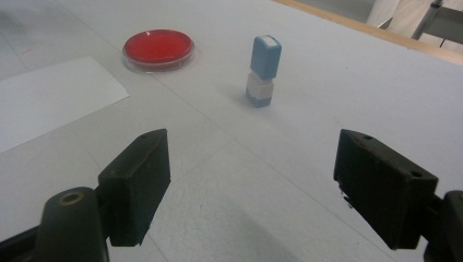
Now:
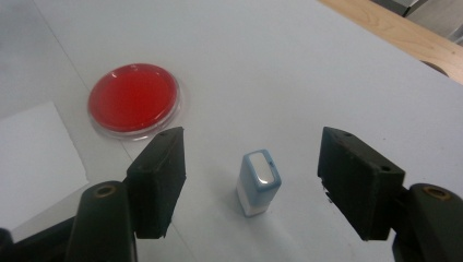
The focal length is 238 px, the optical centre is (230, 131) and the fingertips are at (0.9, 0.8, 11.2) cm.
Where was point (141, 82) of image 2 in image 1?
[164, 39]
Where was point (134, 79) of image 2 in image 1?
[159, 37]
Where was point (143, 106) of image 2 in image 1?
[167, 51]
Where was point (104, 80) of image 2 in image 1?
[136, 36]
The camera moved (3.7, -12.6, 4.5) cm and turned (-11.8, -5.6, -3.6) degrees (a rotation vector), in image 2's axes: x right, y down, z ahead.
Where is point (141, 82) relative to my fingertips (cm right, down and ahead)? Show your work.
Match in image 1: (164, 39)
Lens distortion: small
Corrected for the turn = (164, 39) rotated by (11.8, 5.6, 3.6) degrees = (191, -24)
Disparity in y = -24 - 82 = -106 px
Pixels from centre = -24 - 131 = -155 px
Depth = (focal length * move down - pixels from centre * move ahead) / disparity = (238 * (-12.6) - (-155) * 4.5) / (-106) = (-2998.8 - (-697.5)) / (-106) = -2301.3 / (-106) = 21.7 cm
Right of the camera = (x - centre x) * depth / focal length = (141 - 230) * 21.7 / 238 = -8.1 cm
Down from the camera = (y - centre y) * depth / focal length = (82 - 131) * 21.7 / 238 = -4.5 cm
From the fingertips = (right, down, depth) - fingertips = (-8.1, -4.5, 21.7) - (0.9, 0.8, 11.2) = (-9.0, -5.3, 10.5) cm
Between the fingers? no
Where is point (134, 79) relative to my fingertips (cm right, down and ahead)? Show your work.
Match in image 1: (159, 37)
Lens distortion: small
Corrected for the turn = (159, 37) rotated by (11.8, 5.6, 3.6) degrees = (185, -27)
Disparity in y = -27 - 79 = -106 px
Pixels from centre = -27 - 131 = -158 px
Depth = (focal length * move down - pixels from centre * move ahead) / disparity = (238 * (-12.6) - (-158) * 4.5) / (-106) = (-2998.8 - (-711)) / (-106) = -2287.8 / (-106) = 21.6 cm
Right of the camera = (x - centre x) * depth / focal length = (134 - 230) * 21.6 / 238 = -8.7 cm
Down from the camera = (y - centre y) * depth / focal length = (79 - 131) * 21.6 / 238 = -4.7 cm
From the fingertips = (right, down, depth) - fingertips = (-8.7, -4.7, 21.6) - (0.9, 0.8, 11.2) = (-9.6, -5.5, 10.4) cm
Between the fingers? no
